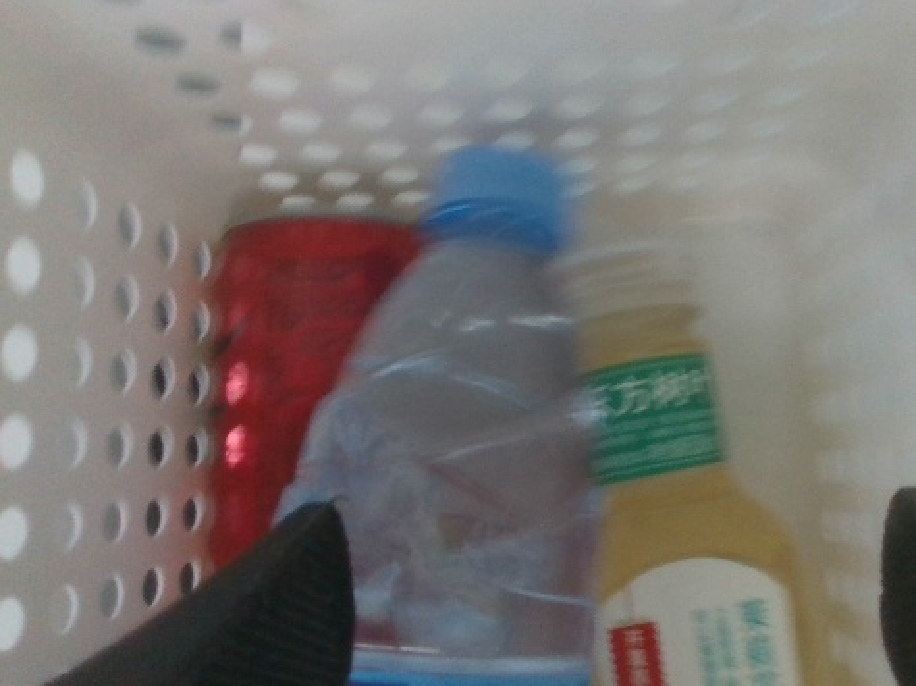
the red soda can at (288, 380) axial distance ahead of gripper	9.4 centimetres
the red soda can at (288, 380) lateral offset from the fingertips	7.6 centimetres left
